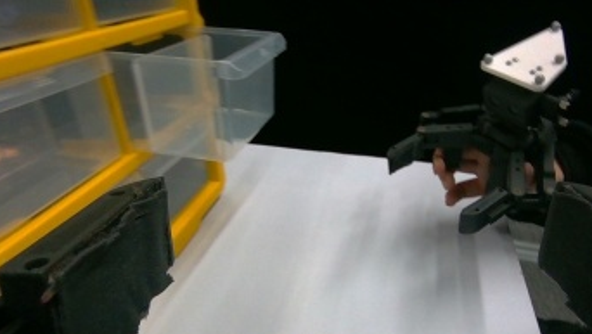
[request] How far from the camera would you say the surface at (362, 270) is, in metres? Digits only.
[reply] 0.351
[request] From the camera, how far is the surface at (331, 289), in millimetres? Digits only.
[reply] 333
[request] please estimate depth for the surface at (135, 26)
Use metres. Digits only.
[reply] 0.303
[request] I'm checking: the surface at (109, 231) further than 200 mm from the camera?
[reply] no
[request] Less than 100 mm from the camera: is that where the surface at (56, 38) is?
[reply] no
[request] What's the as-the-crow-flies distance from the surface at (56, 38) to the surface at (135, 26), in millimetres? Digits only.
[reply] 70
